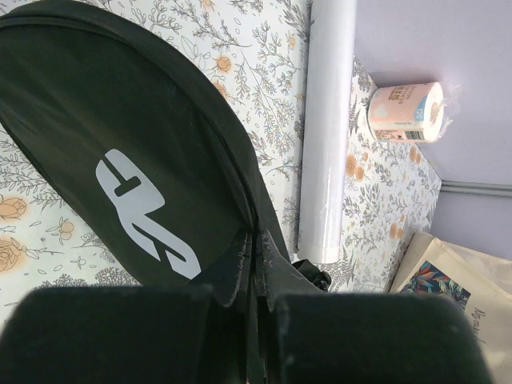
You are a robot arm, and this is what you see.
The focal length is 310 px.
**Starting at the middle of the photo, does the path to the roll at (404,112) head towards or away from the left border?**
away from

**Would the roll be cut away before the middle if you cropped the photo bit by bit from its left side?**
no

